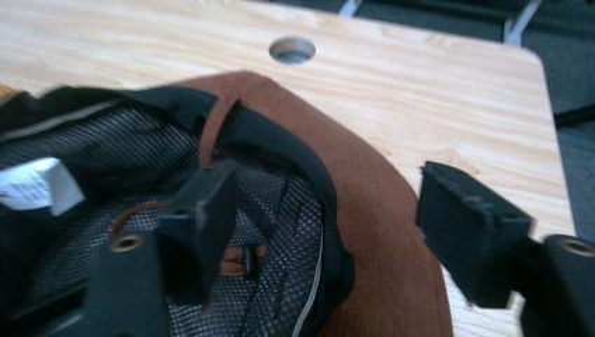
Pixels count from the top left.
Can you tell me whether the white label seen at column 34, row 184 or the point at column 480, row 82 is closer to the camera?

The white label seen at column 34, row 184.

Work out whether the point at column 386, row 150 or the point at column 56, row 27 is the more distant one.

The point at column 56, row 27.

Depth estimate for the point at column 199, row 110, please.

17.3 cm.

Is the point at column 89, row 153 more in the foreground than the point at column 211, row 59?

Yes.

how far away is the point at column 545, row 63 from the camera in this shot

126.4 cm.

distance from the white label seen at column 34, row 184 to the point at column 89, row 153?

2.9 cm.

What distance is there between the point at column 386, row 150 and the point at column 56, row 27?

39.9 cm.

